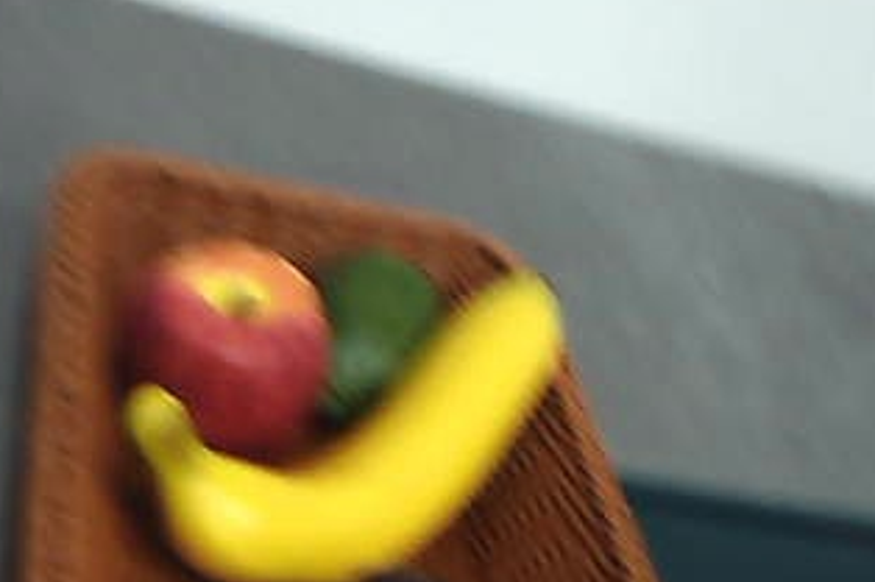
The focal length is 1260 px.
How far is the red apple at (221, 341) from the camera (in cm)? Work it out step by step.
True size ≈ 6.5 cm
Edges: (130, 319), (327, 368)
Size in the image = √((327 - 130)² + (368 - 319)²) = 203 px
Distance = focal length × true size / size in the image = 1260 × 6.5 / 203 = 40.3 cm
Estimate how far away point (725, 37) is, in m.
0.781
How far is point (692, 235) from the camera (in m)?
0.734
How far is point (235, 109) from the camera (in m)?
0.648
